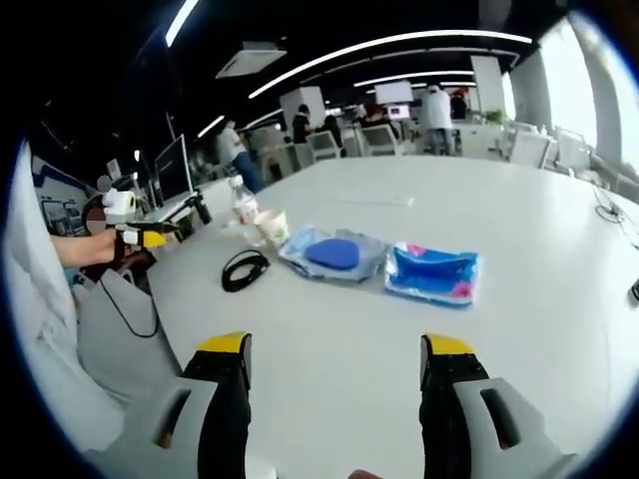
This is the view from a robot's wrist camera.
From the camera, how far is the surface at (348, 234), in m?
Seen from the camera, the surface at (348, 234) lies at a depth of 0.418 m.

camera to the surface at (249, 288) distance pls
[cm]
In this image, the depth of the surface at (249, 288) is roughly 36.7 cm.

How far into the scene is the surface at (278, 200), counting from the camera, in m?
Along the camera's viewing axis, the surface at (278, 200) is 0.791 m out.

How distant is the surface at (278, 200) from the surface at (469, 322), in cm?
The vector from the surface at (469, 322) to the surface at (278, 200) has a length of 74.5 cm.

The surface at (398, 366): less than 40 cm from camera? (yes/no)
yes

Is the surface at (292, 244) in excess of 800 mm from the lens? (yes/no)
no

